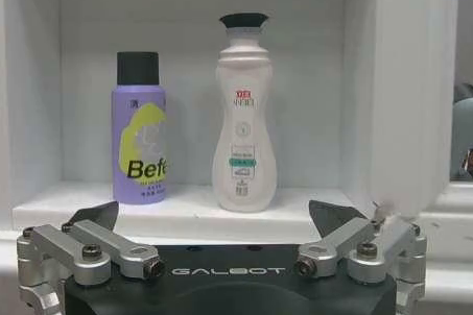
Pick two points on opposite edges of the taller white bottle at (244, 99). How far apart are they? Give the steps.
Physical size ≈ 14.6 cm
Opposite edges: (244, 13), (244, 212)
Size in pixels = 212 - 13 = 199 px
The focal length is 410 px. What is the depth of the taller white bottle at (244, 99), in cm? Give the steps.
Distance from the camera = focal length · physical size / size in pixels = 410 · 14.6 / 199 = 30.1 cm
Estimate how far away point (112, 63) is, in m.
0.393
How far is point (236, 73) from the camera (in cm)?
29.9
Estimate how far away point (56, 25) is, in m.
0.385
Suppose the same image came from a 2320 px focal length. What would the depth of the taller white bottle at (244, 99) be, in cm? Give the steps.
Distance from the camera = focal length · physical size / size in pixels = 2320 · 14.6 / 199 = 170.2 cm
